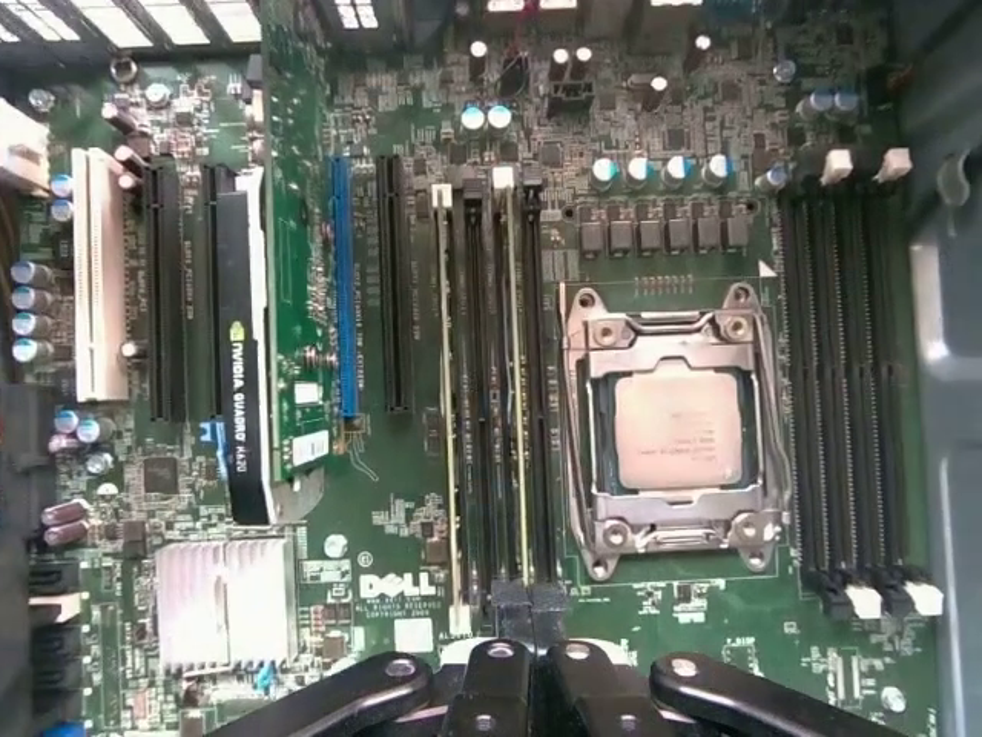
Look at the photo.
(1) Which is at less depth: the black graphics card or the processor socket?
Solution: the black graphics card
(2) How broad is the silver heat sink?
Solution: 4.3 centimeters
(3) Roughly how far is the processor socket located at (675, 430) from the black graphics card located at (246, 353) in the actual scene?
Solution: 14.1 centimeters
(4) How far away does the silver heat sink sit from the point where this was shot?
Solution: 20.4 centimeters
